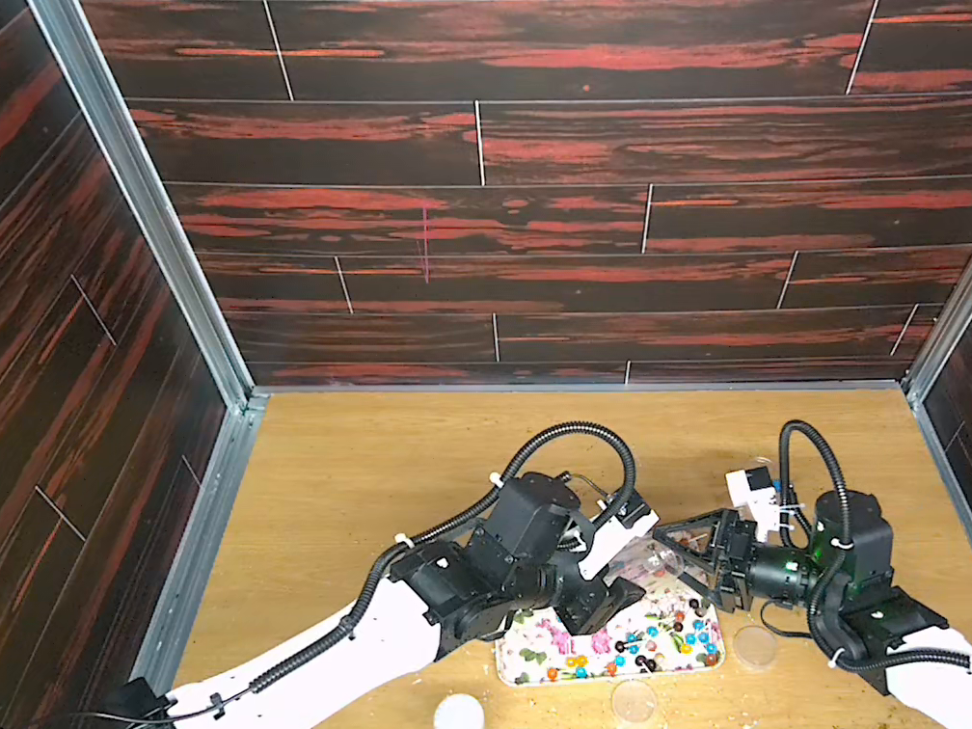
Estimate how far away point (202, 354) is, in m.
1.149
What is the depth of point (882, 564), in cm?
63.5
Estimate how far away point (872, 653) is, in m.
0.602
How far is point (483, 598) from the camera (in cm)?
54.8
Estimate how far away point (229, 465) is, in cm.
115.6
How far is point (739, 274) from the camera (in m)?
1.059
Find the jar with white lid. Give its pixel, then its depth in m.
(459, 718), 0.762 m
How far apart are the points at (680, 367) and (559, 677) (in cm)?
57.5
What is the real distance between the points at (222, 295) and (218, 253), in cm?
8.9
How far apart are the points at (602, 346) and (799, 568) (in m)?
0.584
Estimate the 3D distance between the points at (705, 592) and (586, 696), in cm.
22.3
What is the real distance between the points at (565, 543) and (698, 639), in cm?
32.8
